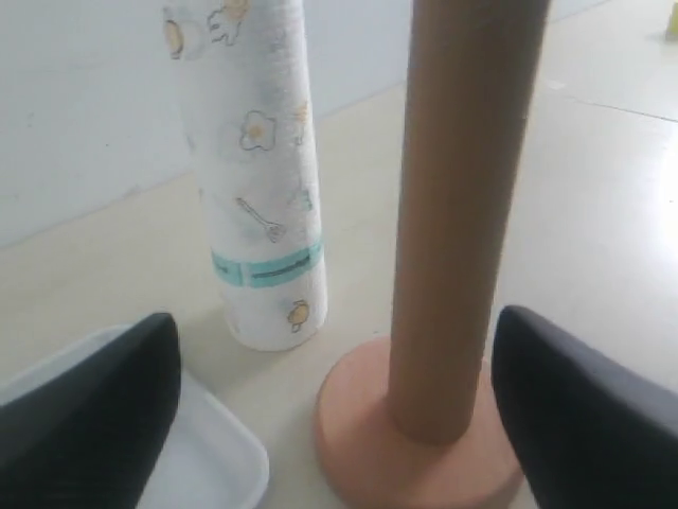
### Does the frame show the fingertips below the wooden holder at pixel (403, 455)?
no

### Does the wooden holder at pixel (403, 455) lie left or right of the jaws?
right

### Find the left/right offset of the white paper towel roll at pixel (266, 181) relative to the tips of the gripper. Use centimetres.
4 cm left

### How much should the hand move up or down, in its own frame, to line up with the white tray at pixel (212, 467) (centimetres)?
17 cm down

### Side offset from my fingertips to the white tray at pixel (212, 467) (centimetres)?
8 cm left

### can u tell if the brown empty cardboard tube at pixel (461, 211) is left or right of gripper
right

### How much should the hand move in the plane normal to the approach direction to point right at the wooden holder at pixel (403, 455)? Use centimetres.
3 cm right, 15 cm down

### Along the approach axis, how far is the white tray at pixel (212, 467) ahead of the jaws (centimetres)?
14 cm

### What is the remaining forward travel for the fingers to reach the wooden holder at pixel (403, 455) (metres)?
0.13 m

